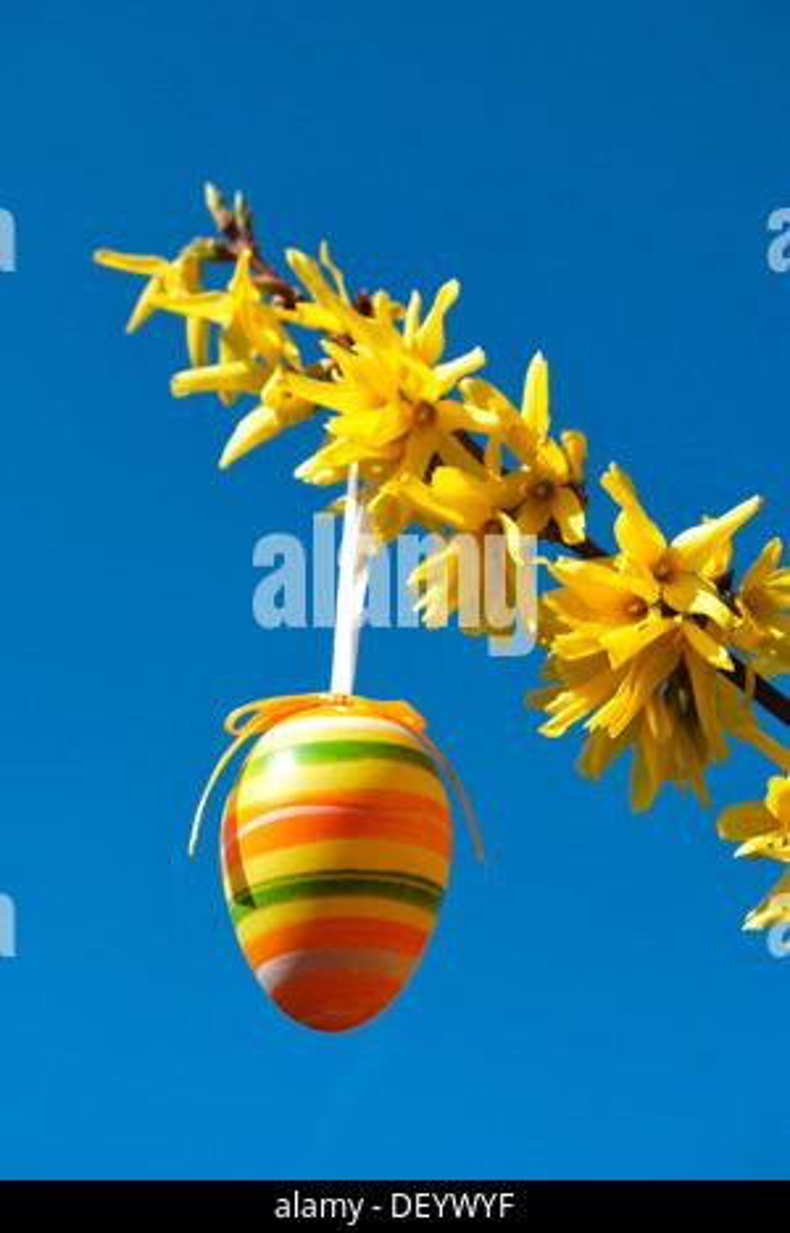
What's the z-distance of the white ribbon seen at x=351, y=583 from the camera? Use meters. 0.36 m
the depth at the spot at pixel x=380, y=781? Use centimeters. 38 cm
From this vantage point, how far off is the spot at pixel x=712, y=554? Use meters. 0.32 m
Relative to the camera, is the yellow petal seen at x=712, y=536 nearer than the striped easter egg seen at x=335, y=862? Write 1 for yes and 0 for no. 1
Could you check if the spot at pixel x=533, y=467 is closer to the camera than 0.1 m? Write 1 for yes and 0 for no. 0
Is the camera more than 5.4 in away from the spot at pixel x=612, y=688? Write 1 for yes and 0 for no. 1
